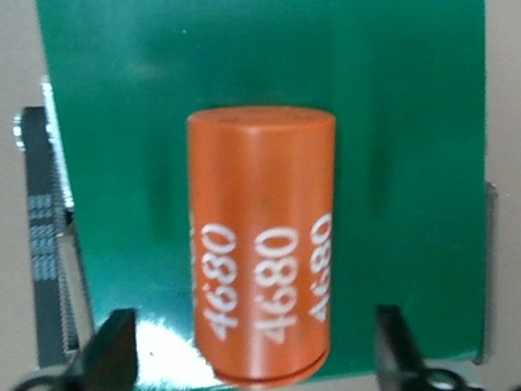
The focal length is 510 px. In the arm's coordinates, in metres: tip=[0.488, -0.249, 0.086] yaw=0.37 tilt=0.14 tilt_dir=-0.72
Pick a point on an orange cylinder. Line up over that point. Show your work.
Orange cylinder: at (261, 236)
Spot straight below the gripper: (258, 327)
Offset right in the picture ≈ 0.002 m
Offset up in the picture ≈ 0.038 m
Picture right, in the arm's axes = (cos(yaw), sin(yaw)) = (cos(0.37), sin(0.37)) = (0.932, 0.362)
Picture up, in the arm's axes = (-sin(yaw), cos(yaw)) = (-0.362, 0.932)
Move = offset right × picture right + offset up × picture up = 0.002 × (0.932, 0.362) + 0.038 × (-0.362, 0.932) = (-0.012, 0.036) m
New position = tip + move = (0.488, -0.249) + (-0.012, 0.036) = (0.476, -0.213) m
Distance to move = √((-0.012)² + 0.036²) = 0.038 m
Lined up before the move (within 0.02 m)? 0.038 ≥ 0.02, so no
